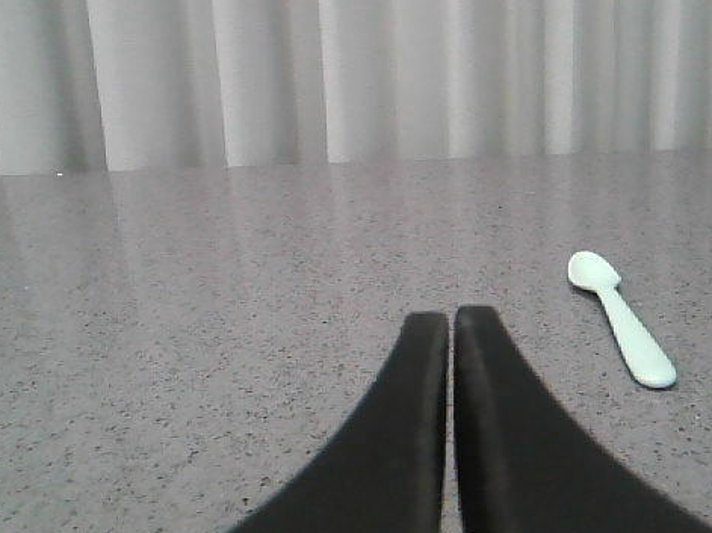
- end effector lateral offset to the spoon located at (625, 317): right by 10.7 cm
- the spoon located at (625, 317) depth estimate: 43.3 cm
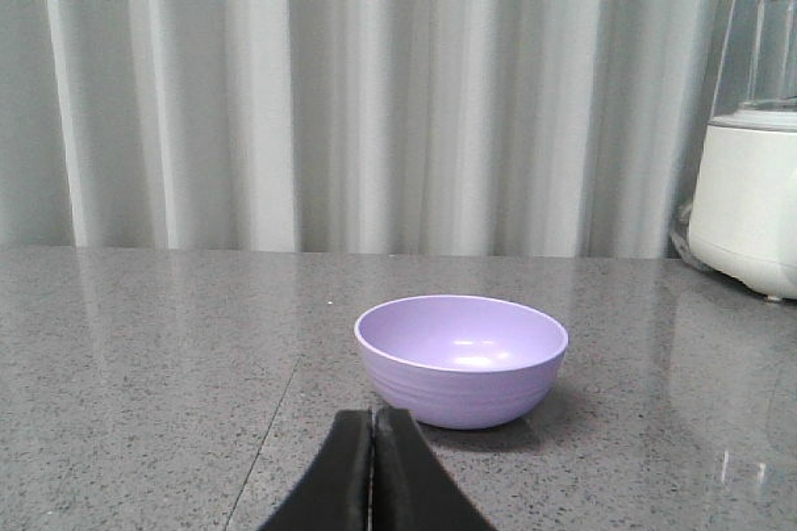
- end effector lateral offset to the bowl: right by 6.5 cm
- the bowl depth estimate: 46.1 cm
